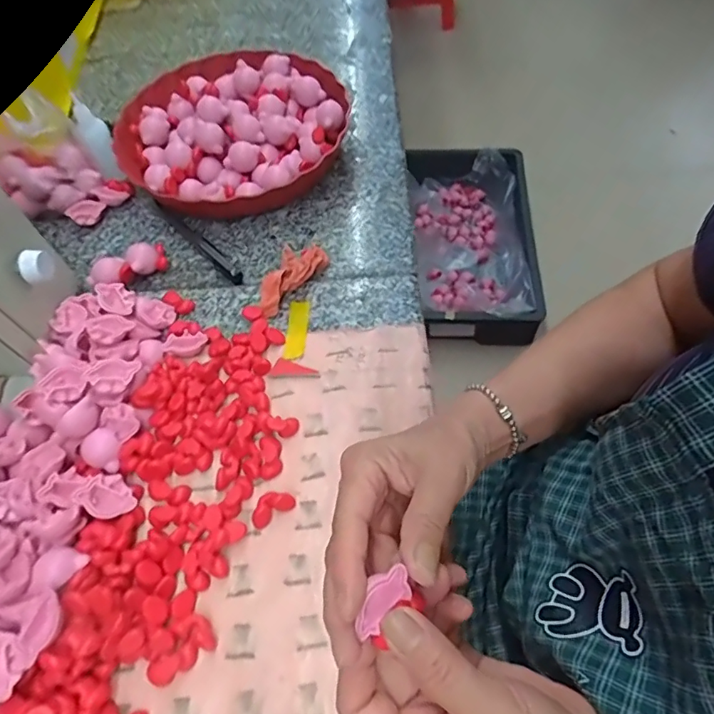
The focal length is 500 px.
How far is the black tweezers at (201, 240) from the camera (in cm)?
49.8
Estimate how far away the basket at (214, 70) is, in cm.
54.3
